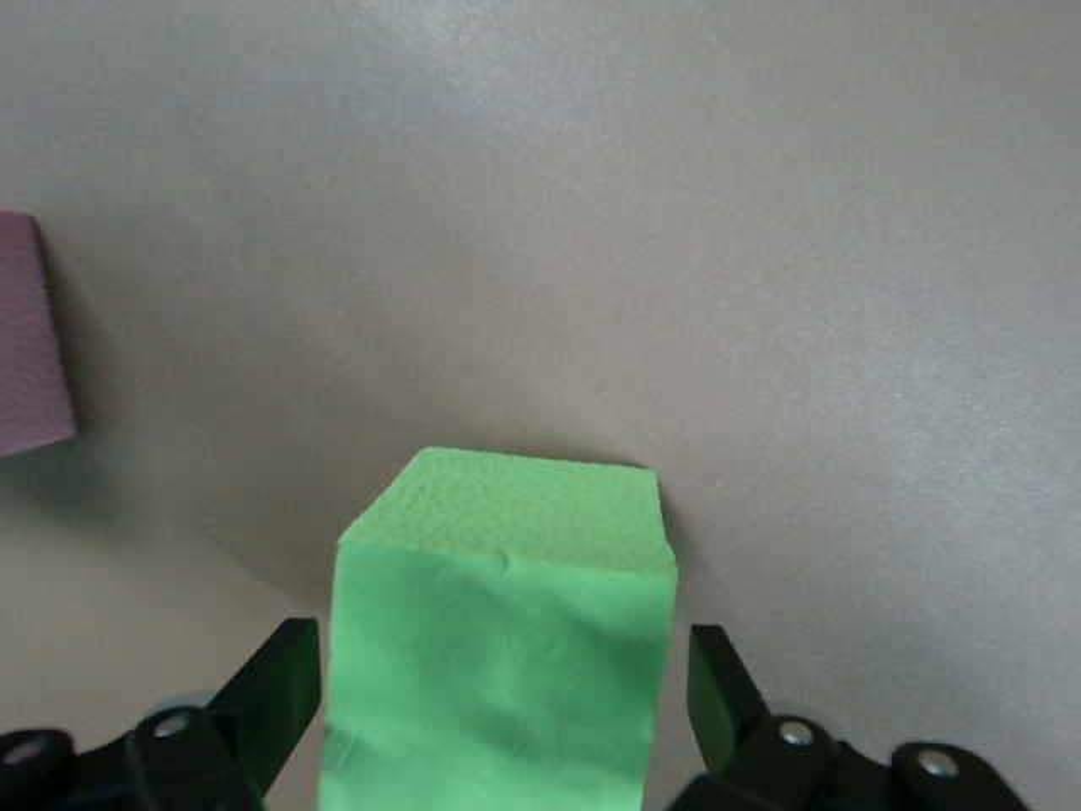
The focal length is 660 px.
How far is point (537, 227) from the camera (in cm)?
15.4
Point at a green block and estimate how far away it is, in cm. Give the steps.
Location: (504, 583)
Endpoints: (331, 626), (666, 647)
Span in pixels = sqrt((666 - 331)^2 + (647 - 626)^2) = 336 px
Physical span: about 5.8 cm
Distance = focal length * physical span / span in pixels = 660 * 5.8 / 336 = 11.4 cm
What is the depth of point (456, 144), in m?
0.15
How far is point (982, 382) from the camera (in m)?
0.15
